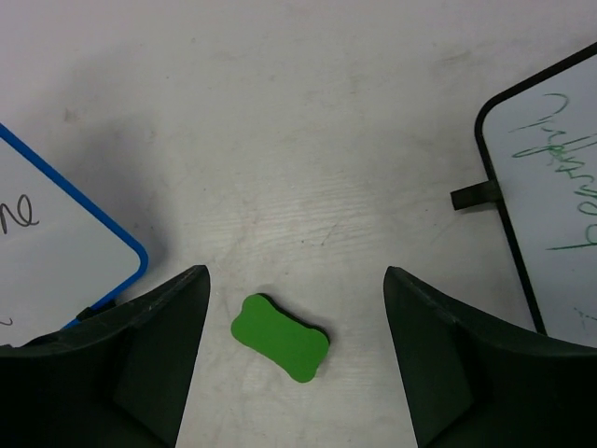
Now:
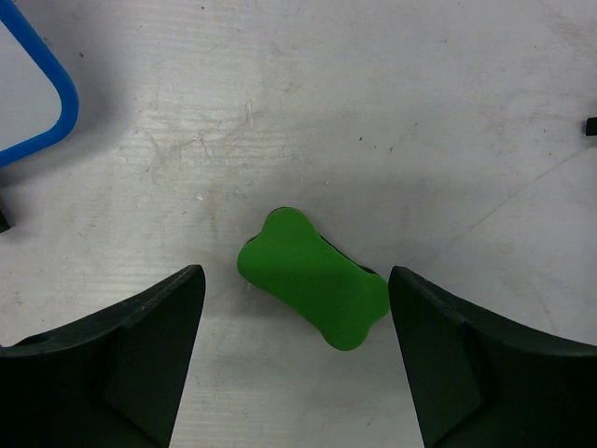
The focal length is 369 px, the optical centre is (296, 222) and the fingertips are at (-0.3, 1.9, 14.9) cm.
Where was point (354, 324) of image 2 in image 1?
[309, 362]
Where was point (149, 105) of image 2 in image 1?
[185, 246]
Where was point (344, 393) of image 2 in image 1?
[327, 416]
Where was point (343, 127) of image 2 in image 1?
[291, 236]
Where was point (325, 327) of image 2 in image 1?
[291, 366]
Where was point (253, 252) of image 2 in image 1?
[239, 323]
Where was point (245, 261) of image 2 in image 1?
[235, 329]
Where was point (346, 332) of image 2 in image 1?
[305, 368]
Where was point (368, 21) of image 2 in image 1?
[293, 172]
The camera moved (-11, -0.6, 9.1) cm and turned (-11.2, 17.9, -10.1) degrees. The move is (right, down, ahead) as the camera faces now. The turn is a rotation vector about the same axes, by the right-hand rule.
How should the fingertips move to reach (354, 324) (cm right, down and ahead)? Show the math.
In image 1: (309, 362)
Lens distortion: small
Without the rotation = (309, 362) rotated by (11.2, -17.9, 10.1) degrees = (175, 279)
Parallax in x = 175 − 354 = -179 px
Pixels from centre = 175 − 296 = -121 px
Depth = (focal length × move right − pixels from centre × move ahead) ÷ parallax = (369 × (-11) − (-121) × 9.1) ÷ (-179) = (-4059 − (-1101.1)) ÷ (-179) = -2957.9 ÷ (-179) = 16.5 cm
Right of the camera = (x − centre x) × depth ÷ focal length = (354 − 296) × 16.5 ÷ 369 = 2.6 cm
Down from the camera = (y − centre y) × depth ÷ focal length = (324 − 222) × 16.5 ÷ 369 = 4.6 cm
Offset = (right, down, depth) − fingertips = (2.6, 4.6, 16.5) − (-0.3, 1.9, 14.9) = (2.9, 2.7, 1.6) cm
Is that point where the fingertips would close? no
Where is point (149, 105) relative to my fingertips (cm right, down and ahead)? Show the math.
In image 1: (185, 246)
Lens distortion: small
Without the rotation = (185, 246) rotated by (11.2, -17.9, 10.1) degrees = (43, 136)
Parallax in x = 43 − 149 = -106 px
Pixels from centre = 43 − 296 = -253 px
Depth = (focal length × move right − pixels from centre × move ahead) ÷ parallax = (369 × (-11) − (-253) × 9.1) ÷ (-106) = (-4059 − (-2302.3)) ÷ (-106) = -1756.7 ÷ (-106) = 16.6 cm
Right of the camera ≈ -6.7 cm
Down from the camera ≈ -5.4 cm
Offset = (right, down, depth) − fingertips = (-6.7, -5.4, 16.6) − (-0.3, 1.9, 14.9) = (-6.4, -7.3, 1.7) cm
Is that point where the fingertips would close? no
